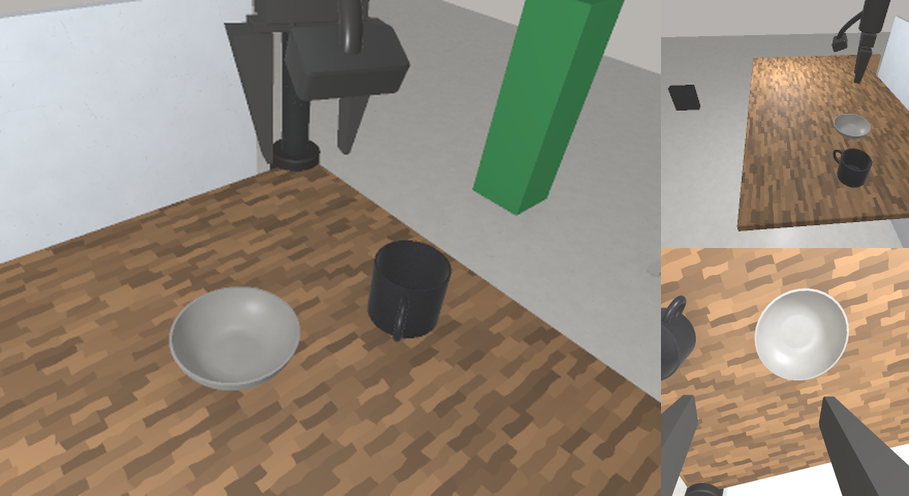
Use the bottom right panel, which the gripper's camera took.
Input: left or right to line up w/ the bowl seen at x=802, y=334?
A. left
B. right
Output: B.
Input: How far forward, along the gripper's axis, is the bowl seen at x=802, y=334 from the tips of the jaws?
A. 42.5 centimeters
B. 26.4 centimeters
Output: B.
